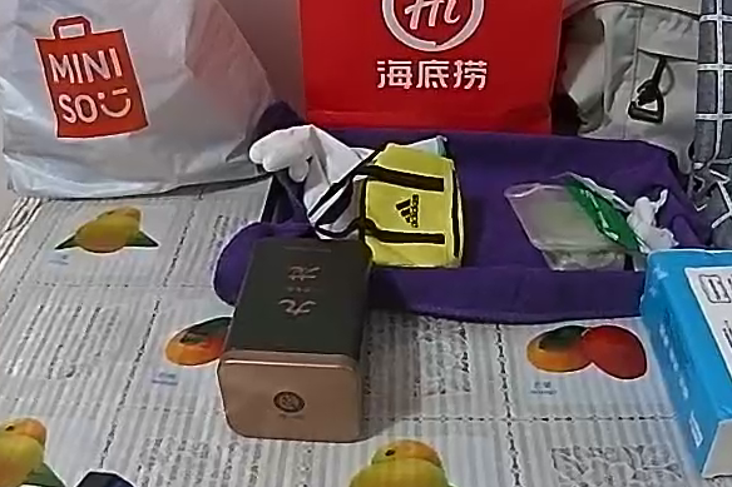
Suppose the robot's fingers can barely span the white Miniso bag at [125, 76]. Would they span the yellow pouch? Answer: yes
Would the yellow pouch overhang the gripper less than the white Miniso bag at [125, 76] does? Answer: yes
